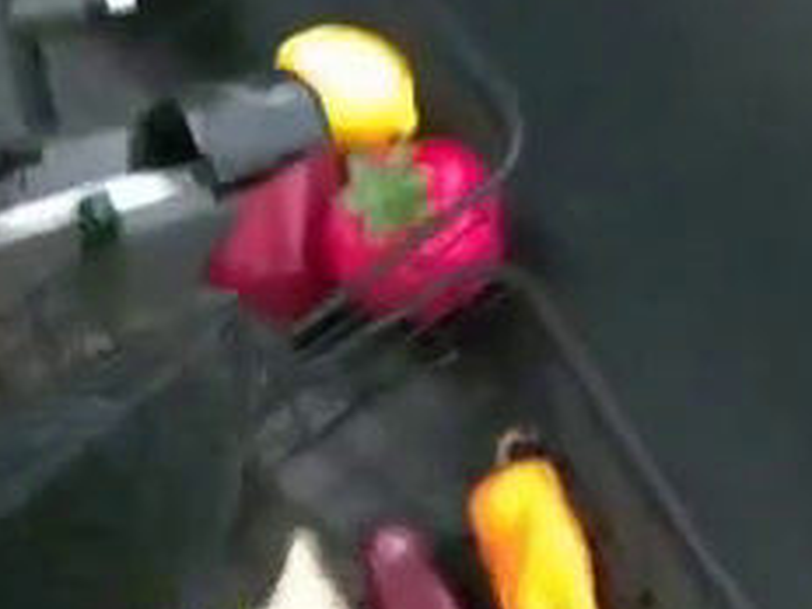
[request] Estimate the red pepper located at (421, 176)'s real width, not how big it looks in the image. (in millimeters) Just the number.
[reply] 70
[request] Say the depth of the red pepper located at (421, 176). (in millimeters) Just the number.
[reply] 439
